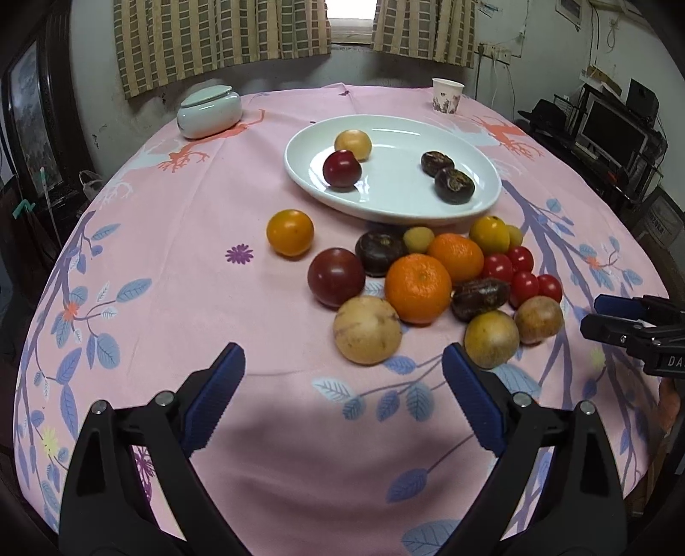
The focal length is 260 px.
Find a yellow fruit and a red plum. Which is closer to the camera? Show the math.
Yellow fruit: pixel (353, 144), depth ≈ 29.1 cm
Red plum: pixel (341, 168), depth ≈ 24.6 cm
Comparison: 24.6 < 29.1
Closer: red plum
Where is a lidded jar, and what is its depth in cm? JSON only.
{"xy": [209, 111], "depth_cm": 37.3}
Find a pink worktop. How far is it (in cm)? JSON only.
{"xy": [171, 265], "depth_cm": 20.6}
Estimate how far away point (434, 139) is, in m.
0.34
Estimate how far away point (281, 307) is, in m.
0.18
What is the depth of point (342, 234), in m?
0.23
